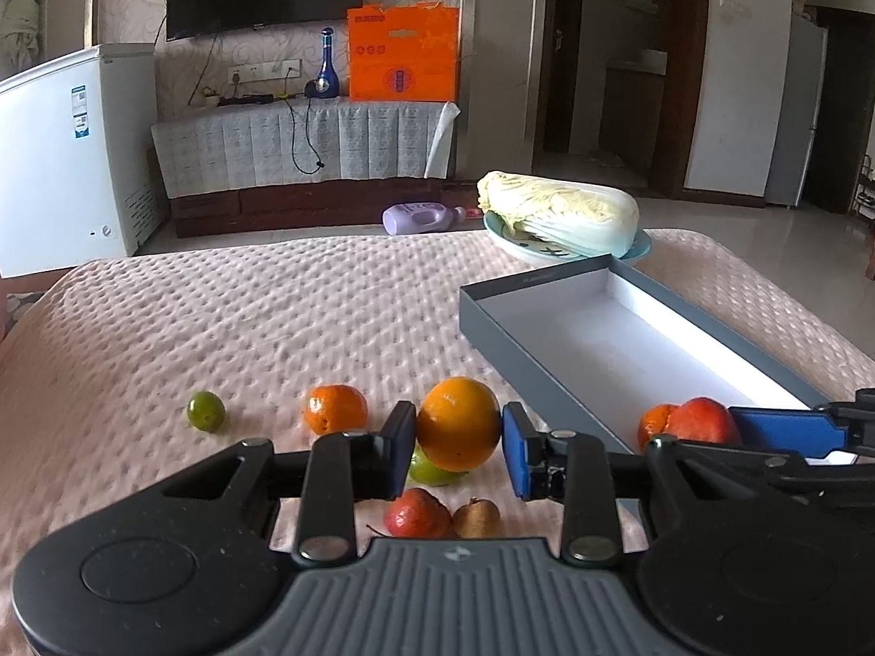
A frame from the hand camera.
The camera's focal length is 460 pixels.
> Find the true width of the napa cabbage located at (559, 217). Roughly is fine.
It measures about 7cm.
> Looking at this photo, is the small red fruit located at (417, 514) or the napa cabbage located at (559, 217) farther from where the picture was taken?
The napa cabbage.
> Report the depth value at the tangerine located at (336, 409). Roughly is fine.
The depth is 26cm.
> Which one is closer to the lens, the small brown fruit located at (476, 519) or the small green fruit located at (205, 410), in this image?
The small brown fruit is nearer the lens.
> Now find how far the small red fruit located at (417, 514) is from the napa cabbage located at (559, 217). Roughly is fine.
Estimated: 38cm.
